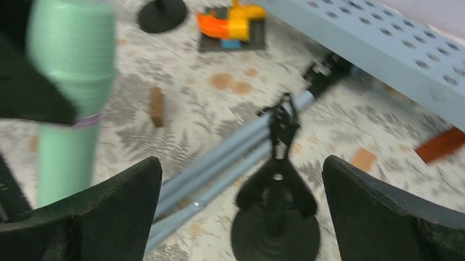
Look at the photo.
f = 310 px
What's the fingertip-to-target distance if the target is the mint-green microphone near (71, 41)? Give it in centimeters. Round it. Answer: 10cm.
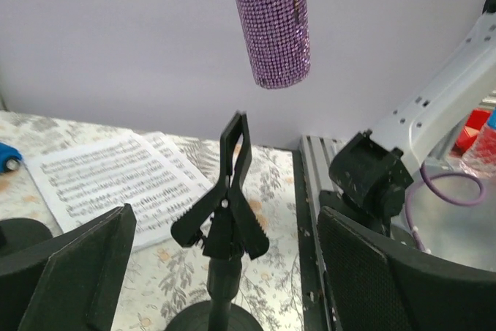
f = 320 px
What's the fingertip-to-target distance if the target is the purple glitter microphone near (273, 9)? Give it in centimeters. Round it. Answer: 11cm.
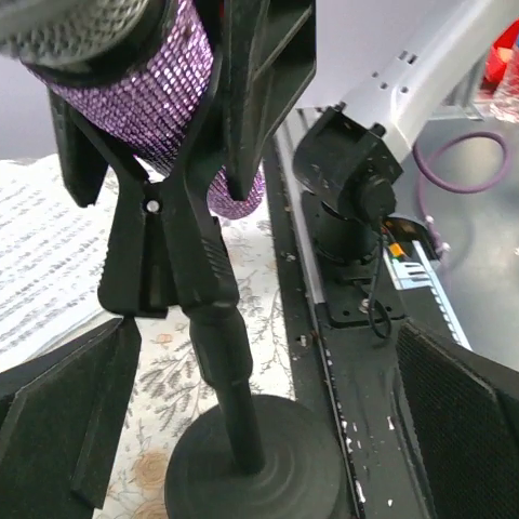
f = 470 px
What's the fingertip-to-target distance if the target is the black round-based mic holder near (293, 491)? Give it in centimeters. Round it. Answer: 16cm.
